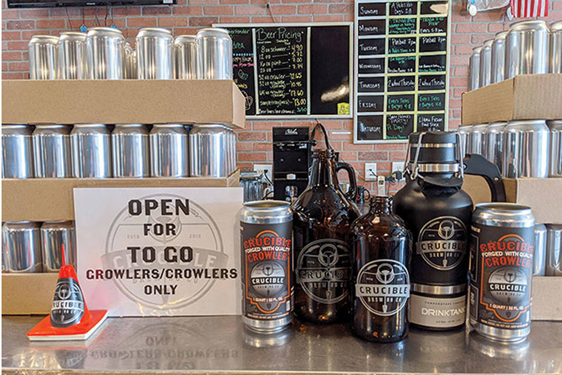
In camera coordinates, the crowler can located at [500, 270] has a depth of 0.873 metres.
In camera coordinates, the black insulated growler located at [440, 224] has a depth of 0.897 metres.
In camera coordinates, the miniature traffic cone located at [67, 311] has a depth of 0.931 metres.
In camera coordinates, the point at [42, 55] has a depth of 1.006 metres.
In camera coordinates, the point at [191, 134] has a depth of 0.992 metres.
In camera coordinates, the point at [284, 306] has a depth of 0.912 metres.
